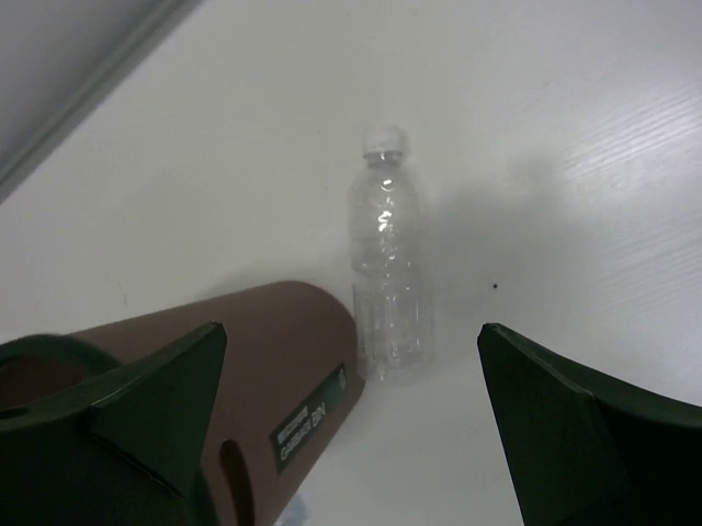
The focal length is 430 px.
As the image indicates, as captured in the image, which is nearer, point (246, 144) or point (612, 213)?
point (612, 213)

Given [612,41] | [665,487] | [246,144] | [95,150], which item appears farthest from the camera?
[95,150]

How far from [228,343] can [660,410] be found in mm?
241

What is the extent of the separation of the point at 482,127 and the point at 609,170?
10.0 cm

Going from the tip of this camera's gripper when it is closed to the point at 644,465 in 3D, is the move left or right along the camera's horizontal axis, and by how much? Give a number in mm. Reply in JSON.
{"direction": "right", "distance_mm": 46}

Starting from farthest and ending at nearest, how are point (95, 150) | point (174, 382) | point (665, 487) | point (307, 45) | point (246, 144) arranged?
point (95, 150) → point (246, 144) → point (307, 45) → point (174, 382) → point (665, 487)

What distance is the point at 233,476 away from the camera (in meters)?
0.217

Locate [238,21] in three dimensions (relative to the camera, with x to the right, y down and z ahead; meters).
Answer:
(-0.117, -0.239, 0.413)

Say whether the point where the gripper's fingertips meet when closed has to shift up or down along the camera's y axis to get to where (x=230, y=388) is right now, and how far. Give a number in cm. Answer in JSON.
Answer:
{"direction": "down", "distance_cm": 4.6}

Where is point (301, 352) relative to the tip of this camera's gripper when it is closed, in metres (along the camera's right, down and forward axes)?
(-0.040, 0.041, 0.171)

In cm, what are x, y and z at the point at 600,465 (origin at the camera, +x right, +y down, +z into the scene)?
(4.3, 3.5, 7.6)

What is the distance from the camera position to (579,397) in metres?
0.083

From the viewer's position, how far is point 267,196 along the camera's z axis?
433mm

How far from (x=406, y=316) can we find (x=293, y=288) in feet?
0.357

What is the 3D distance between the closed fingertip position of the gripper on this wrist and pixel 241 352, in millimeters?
146

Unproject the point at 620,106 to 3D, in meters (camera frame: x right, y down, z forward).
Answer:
(0.188, -0.116, 0.307)

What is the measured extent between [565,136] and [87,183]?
0.537 meters

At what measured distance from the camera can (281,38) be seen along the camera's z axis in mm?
400

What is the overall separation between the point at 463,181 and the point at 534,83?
89 millimetres

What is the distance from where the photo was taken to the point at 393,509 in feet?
1.449

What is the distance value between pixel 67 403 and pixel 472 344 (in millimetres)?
339

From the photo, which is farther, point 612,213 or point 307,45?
point 307,45

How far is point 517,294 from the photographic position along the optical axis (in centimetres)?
35.7

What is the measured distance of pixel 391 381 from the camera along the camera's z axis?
0.417m

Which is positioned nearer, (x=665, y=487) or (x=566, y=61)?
(x=665, y=487)

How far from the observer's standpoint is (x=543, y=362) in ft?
0.335

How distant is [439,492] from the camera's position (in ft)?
1.370
